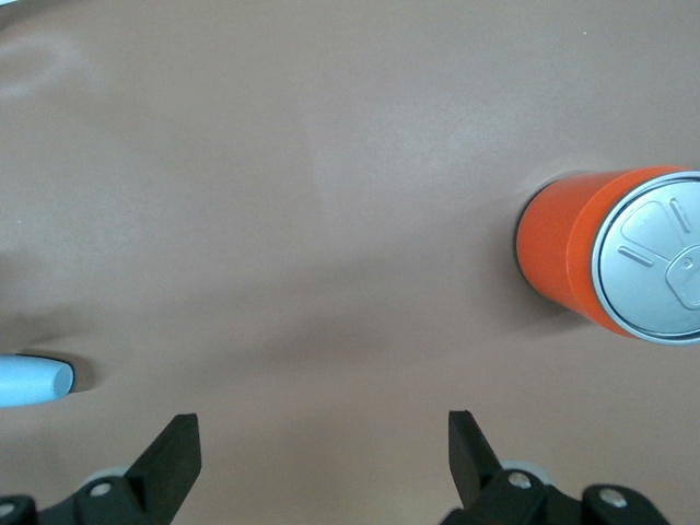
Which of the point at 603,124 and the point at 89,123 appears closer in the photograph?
the point at 603,124

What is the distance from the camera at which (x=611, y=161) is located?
0.568m

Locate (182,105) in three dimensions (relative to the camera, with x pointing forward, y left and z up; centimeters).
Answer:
(59.8, 24.3, 22.6)

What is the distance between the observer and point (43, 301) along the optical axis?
665mm

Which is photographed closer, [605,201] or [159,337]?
[605,201]

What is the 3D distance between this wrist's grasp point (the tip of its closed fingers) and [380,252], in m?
0.458

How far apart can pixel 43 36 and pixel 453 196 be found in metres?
0.622

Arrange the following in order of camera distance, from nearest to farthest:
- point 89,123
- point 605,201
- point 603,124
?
point 605,201, point 603,124, point 89,123

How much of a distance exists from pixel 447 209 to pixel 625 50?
0.302m

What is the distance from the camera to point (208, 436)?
68.3 cm

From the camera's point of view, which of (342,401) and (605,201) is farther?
(342,401)

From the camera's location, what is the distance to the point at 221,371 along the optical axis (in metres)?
0.662

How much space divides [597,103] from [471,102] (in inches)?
6.51

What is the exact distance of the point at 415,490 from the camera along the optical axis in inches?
26.44

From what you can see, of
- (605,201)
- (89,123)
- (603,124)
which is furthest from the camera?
(89,123)

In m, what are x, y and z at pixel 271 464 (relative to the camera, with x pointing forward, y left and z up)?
(0.682, 0.131, -0.324)

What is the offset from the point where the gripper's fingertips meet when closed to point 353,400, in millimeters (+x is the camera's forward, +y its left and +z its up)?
(490, -12, -152)

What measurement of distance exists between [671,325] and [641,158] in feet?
0.889

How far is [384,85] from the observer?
1.882ft

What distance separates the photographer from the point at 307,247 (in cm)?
61.9

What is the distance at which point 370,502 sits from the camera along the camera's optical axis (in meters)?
0.681

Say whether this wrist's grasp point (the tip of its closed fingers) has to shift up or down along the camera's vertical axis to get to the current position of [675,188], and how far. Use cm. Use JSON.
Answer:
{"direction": "up", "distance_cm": 12.9}

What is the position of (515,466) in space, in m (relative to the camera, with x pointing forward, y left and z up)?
(0.651, -0.253, -0.314)

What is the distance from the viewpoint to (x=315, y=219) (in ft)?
2.005

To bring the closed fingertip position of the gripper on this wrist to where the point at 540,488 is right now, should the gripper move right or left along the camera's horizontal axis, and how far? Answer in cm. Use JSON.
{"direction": "right", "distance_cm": 5.5}

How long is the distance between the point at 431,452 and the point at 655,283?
0.413 metres

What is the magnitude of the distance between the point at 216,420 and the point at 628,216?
630 mm
